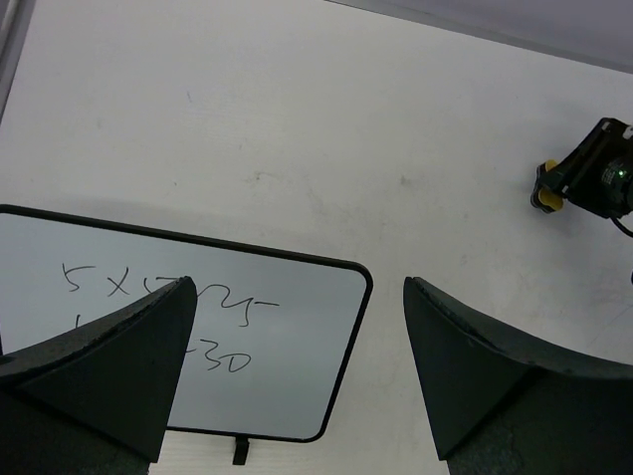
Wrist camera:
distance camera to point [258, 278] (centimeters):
31.3
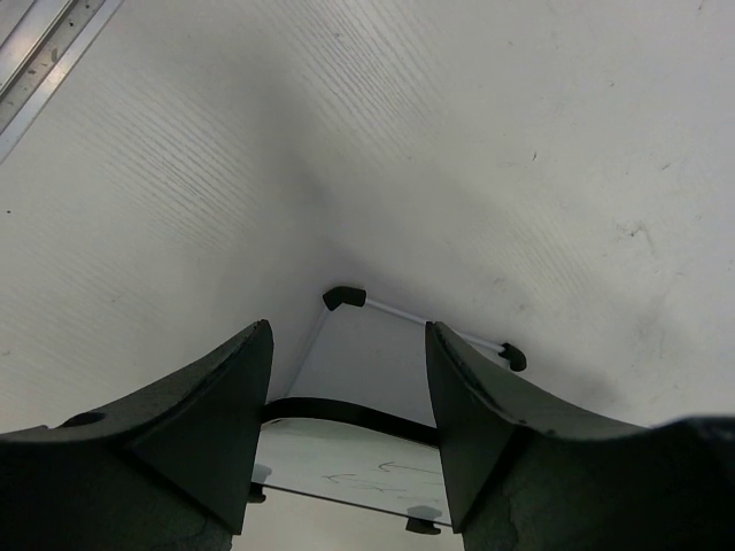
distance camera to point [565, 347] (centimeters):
32.9
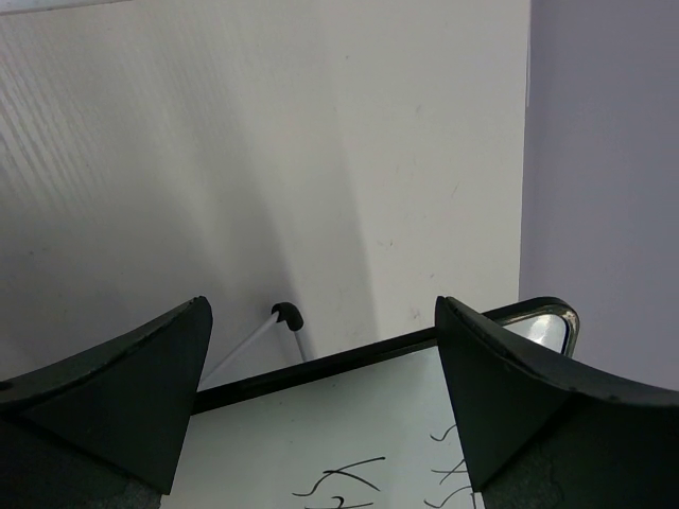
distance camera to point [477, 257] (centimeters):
50.0
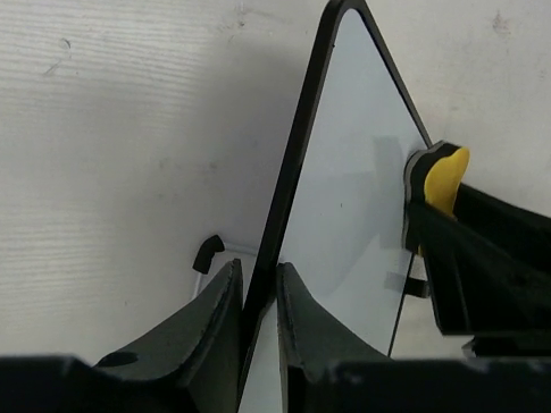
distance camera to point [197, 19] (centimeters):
25.5
